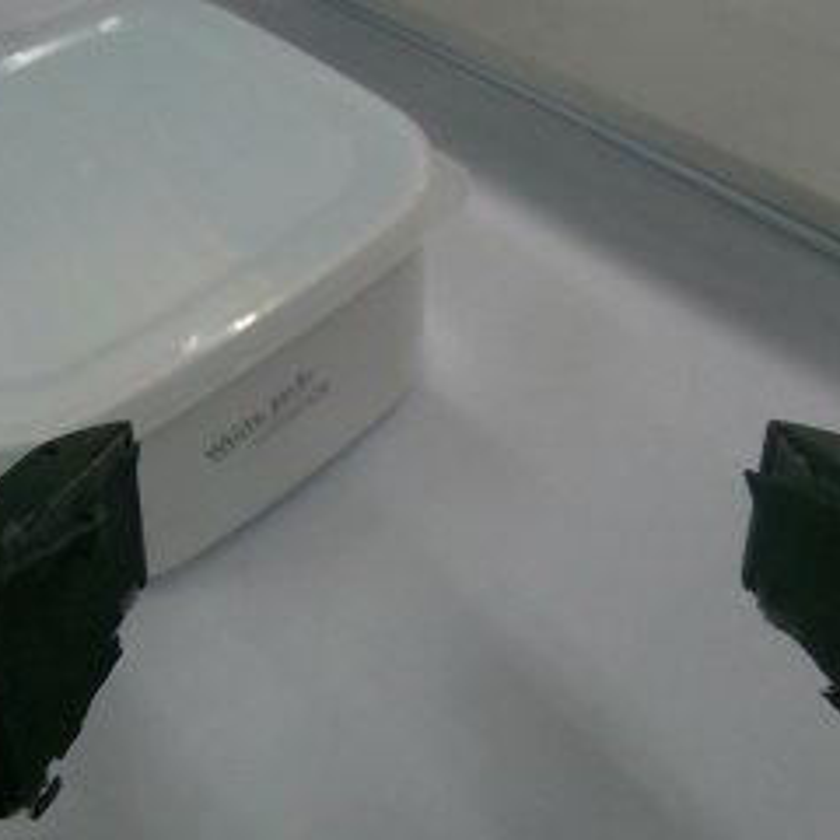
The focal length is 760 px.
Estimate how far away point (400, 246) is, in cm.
13.9
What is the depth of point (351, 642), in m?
0.161
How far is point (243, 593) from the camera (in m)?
0.169
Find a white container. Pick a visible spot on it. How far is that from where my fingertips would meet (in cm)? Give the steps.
Where the fingertips would meet: pixel (440, 463), depth ≈ 11.2 cm
White container: pixel (8, 257), depth ≈ 14.1 cm
Forward = object depth − fingertip depth = 14.1 − 11.2 = 2.9 cm
Right of the fingertips ≈ -7.8 cm
Down from the fingertips ≈ -3.7 cm
Distance = √(forward² + right² + down²) = √(2.9² + (-7.8)² + (-3.7)²) = 9.1 cm
